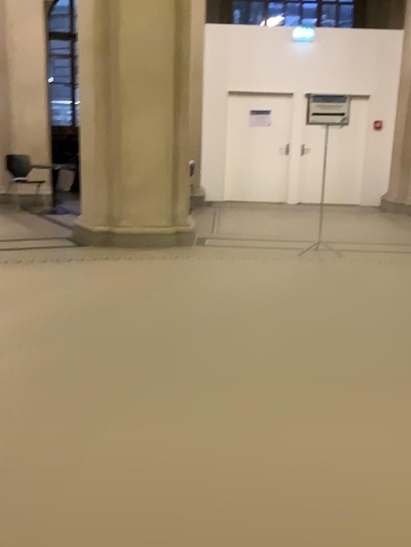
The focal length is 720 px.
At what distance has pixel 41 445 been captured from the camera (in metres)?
3.12

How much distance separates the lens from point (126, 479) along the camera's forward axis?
9.33ft

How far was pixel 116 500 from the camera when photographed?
8.80 feet

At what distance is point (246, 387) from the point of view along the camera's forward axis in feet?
12.7

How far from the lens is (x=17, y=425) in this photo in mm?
3312

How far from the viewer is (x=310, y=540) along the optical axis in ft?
8.01

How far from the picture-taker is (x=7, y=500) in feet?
8.73

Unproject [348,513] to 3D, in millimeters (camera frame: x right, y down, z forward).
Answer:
(527, 889, 2621)

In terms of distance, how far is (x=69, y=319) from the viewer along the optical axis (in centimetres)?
499

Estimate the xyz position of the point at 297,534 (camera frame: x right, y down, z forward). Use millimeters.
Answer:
(320, 913, 2480)

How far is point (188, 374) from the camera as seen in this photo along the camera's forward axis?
160 inches
